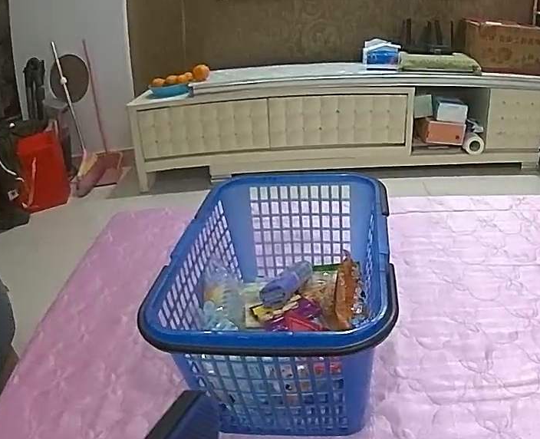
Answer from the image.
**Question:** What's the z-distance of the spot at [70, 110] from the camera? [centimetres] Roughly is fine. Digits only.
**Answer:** 211

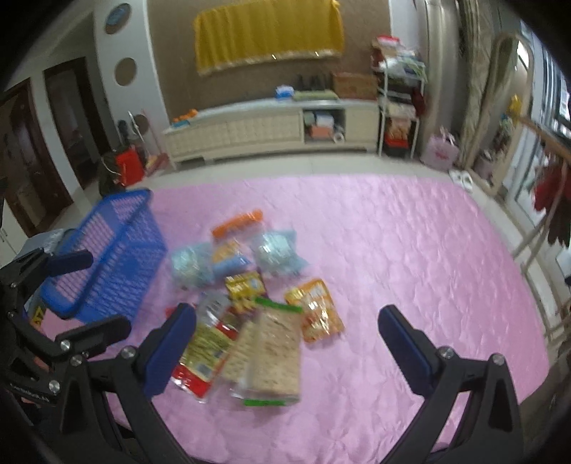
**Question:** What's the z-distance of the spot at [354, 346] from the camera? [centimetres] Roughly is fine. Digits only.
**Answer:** 25

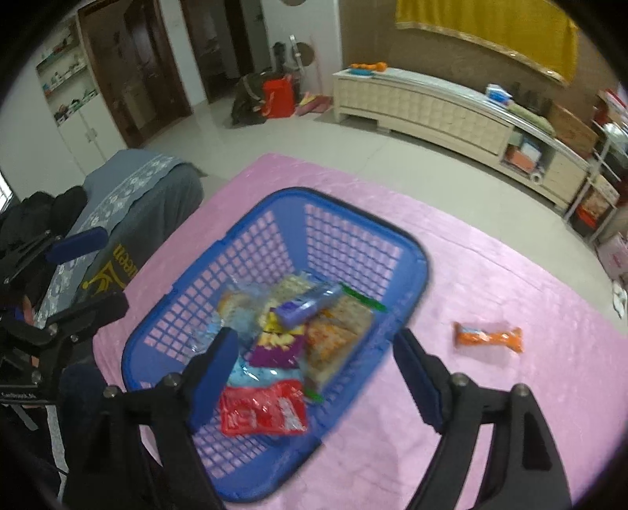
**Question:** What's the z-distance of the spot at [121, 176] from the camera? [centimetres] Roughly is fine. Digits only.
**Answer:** 62

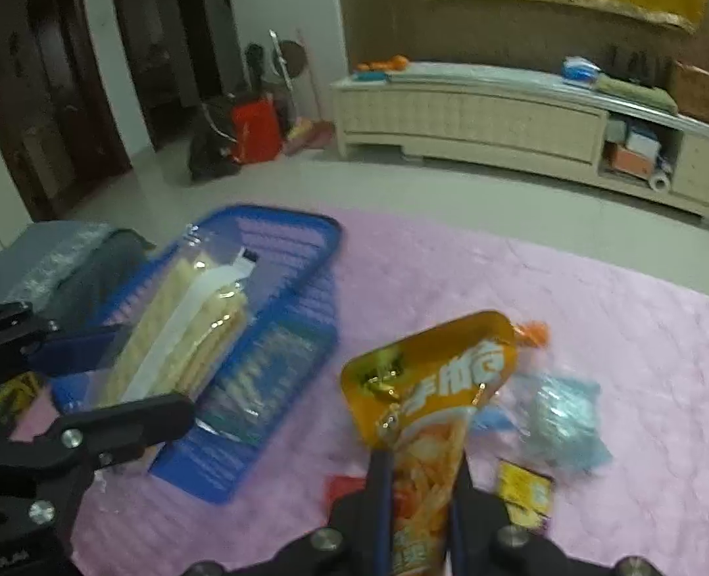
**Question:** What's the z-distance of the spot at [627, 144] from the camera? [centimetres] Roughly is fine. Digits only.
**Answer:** 122

